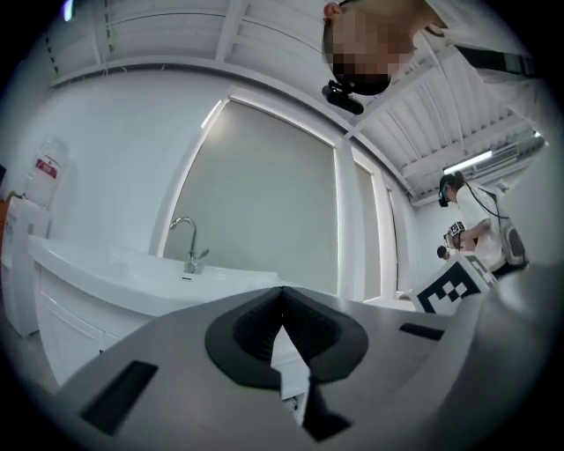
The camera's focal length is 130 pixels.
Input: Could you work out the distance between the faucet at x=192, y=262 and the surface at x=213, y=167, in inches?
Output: My estimate is 30.7 inches.
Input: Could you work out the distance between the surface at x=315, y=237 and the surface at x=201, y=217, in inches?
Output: My estimate is 39.2 inches.
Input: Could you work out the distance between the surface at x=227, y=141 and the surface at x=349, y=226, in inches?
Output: My estimate is 59.7 inches.
